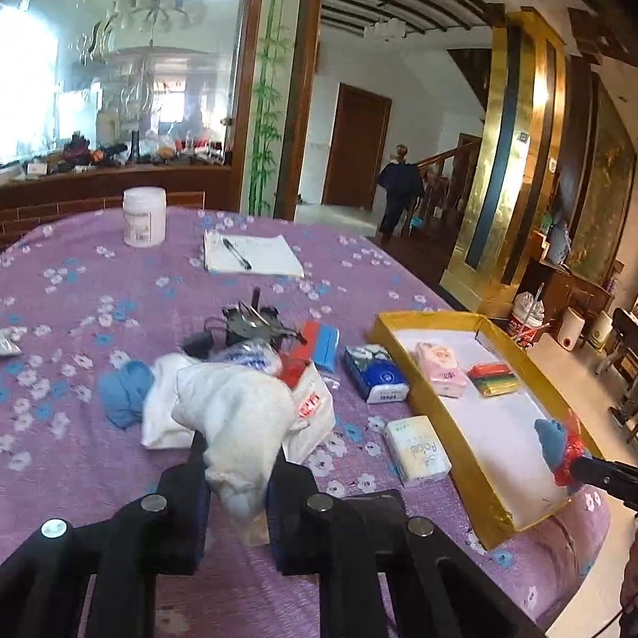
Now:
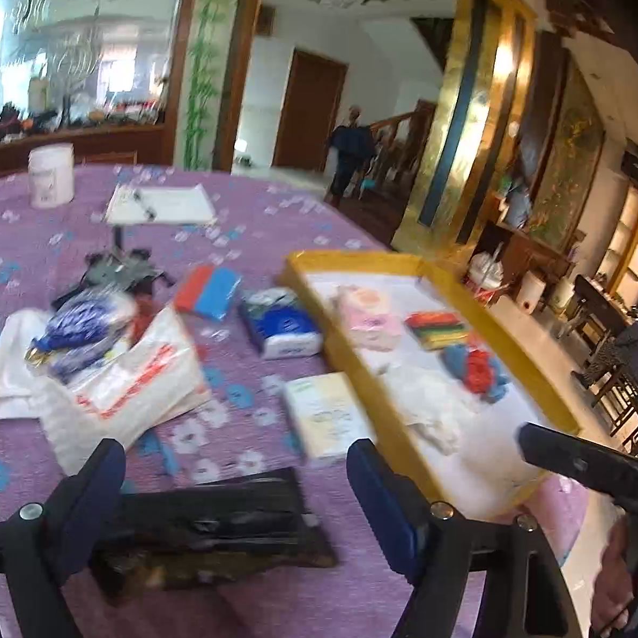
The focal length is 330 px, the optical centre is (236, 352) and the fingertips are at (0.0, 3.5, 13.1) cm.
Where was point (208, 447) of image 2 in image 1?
[335, 471]
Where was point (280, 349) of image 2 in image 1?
[380, 396]
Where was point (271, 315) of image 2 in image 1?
[373, 368]
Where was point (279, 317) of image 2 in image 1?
[378, 370]
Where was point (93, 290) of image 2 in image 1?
[245, 344]
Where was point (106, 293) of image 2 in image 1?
[261, 349]
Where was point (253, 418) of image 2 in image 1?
[364, 450]
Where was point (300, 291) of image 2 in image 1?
[391, 348]
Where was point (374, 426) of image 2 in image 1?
[449, 456]
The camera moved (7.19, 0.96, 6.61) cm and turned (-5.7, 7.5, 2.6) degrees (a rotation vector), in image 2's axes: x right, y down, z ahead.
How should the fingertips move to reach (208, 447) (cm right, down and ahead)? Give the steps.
In image 1: (335, 471)
Lens distortion: too large to triangulate
Depth ≈ 20.8 cm
Right of the camera = (x − centre x) × depth ÷ focal length = (208 − 236) × 20.8 ÷ 330 = -1.8 cm
Down from the camera = (y − centre y) × depth ÷ focal length = (447 − 352) × 20.8 ÷ 330 = 6.0 cm
From the fingertips = (right, down, depth) − fingertips = (-1.8, 6.0, 20.8) − (0.0, 3.5, 13.1) = (-1.8, 2.5, 7.7) cm
Would closing now pinch that exact spot? no
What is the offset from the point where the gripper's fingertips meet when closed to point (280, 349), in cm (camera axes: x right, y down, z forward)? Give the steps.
In image 1: (380, 396)
Lens distortion: too large to triangulate
Depth ≈ 27.2 cm
Right of the camera = (x − centre x) × depth ÷ focal length = (280 − 236) × 27.2 ÷ 330 = 3.6 cm
Down from the camera = (y − centre y) × depth ÷ focal length = (349 − 352) × 27.2 ÷ 330 = -0.2 cm
From the fingertips = (right, down, depth) − fingertips = (3.6, -0.2, 27.2) − (0.0, 3.5, 13.1) = (3.6, -3.7, 14.1) cm
Would closing now pinch that exact spot? no
